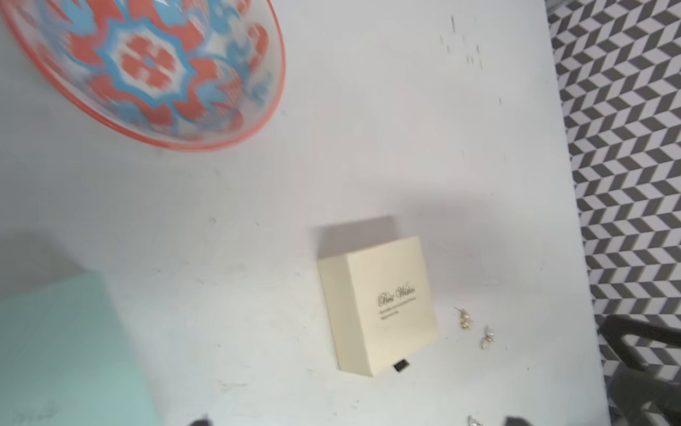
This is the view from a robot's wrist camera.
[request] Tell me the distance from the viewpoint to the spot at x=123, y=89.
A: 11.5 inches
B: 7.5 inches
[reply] B
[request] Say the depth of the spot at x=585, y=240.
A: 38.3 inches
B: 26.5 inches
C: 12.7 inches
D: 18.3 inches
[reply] B
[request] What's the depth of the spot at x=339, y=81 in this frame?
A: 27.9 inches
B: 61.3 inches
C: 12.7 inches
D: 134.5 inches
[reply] C
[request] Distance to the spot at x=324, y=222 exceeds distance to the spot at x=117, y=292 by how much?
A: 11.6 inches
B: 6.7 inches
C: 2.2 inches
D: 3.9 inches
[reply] D
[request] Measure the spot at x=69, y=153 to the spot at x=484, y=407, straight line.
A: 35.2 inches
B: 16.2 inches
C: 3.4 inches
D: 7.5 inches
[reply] B
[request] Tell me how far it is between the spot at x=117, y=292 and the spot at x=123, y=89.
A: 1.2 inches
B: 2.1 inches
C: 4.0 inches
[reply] C
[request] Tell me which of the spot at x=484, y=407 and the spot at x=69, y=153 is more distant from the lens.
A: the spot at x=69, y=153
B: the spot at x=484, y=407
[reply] B
